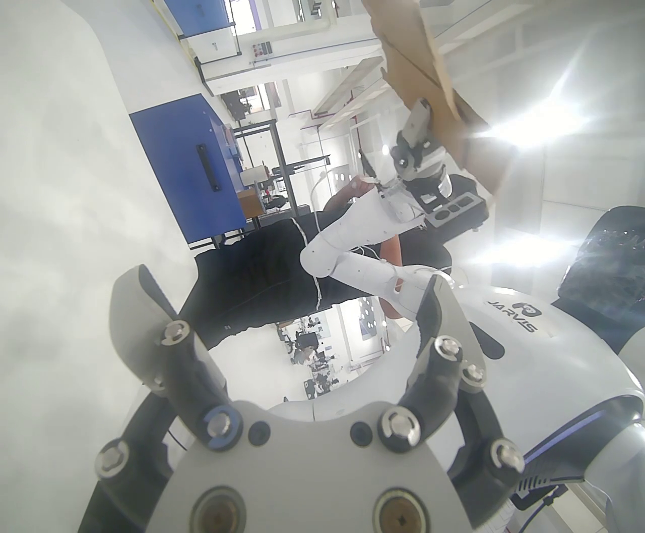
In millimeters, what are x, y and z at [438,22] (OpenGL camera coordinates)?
(2313, 4514, -4093)

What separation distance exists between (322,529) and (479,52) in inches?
232.80

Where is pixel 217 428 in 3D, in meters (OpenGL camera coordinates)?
(-0.023, -0.040, -0.057)

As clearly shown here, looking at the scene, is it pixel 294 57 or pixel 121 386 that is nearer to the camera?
pixel 121 386

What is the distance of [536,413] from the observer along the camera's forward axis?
249 mm

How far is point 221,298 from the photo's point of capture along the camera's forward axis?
849 millimetres

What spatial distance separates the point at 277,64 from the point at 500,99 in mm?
4453

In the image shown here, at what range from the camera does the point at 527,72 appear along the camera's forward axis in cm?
315.6

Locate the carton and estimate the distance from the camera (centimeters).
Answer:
[428,75], 19.9 centimeters

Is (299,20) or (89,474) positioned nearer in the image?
(89,474)

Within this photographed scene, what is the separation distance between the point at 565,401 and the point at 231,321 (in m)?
0.835

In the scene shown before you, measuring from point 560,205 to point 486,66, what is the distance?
2567mm

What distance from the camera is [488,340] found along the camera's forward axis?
0.319 m

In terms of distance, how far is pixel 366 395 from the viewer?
0.358m

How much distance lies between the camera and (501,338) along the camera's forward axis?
30.9cm

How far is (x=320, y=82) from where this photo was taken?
6518mm

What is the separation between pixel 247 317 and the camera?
852 millimetres

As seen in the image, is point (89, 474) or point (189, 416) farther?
point (89, 474)
